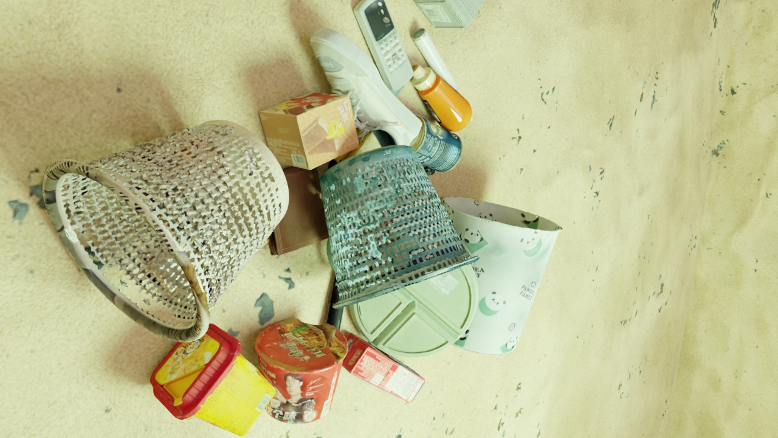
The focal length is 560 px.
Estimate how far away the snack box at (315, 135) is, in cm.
78.5
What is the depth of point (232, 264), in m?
0.741
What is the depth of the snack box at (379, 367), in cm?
102.5
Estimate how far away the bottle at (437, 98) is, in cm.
99.1
